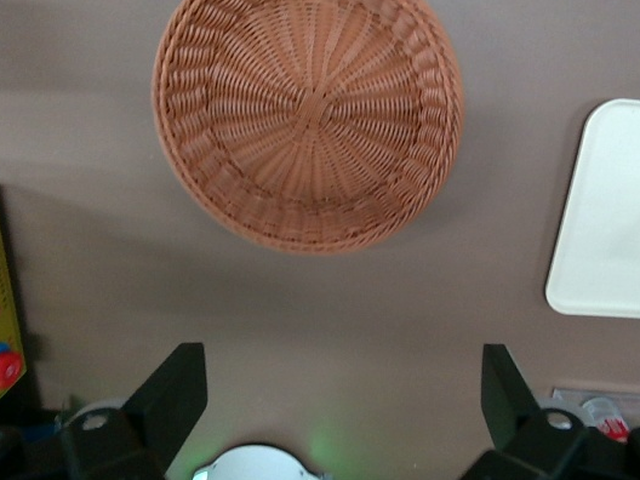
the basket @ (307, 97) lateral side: left
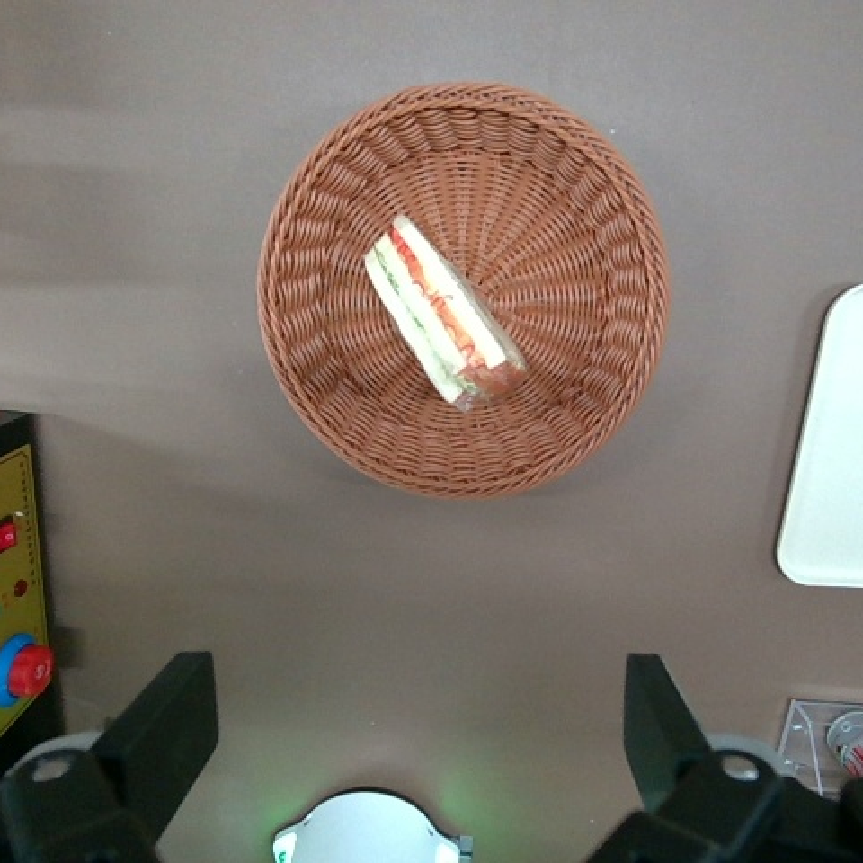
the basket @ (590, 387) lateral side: right
